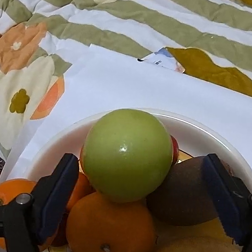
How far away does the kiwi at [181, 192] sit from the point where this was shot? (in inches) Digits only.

4.7

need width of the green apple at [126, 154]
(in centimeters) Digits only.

4.9

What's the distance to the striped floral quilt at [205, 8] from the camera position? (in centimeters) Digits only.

51.9

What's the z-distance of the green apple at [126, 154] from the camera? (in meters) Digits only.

0.098

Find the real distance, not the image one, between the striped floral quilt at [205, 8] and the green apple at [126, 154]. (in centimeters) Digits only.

55.1

